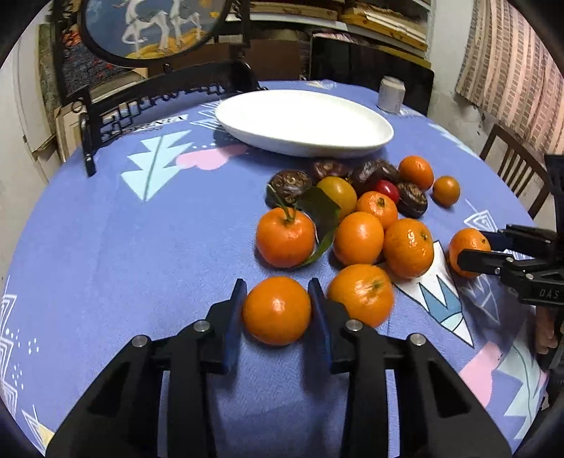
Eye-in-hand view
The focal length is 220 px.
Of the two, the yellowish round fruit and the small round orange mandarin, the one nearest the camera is the small round orange mandarin.
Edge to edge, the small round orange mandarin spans 0.035 m.
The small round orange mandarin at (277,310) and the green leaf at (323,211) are 0.071 m apart.
